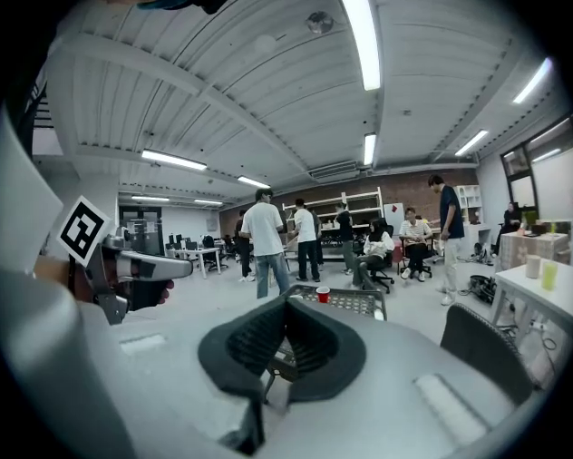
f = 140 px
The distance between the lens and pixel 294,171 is four hundred fifteen centimetres.
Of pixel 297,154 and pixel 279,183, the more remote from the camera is pixel 279,183.
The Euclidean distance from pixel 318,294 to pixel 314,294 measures eighteen centimetres.
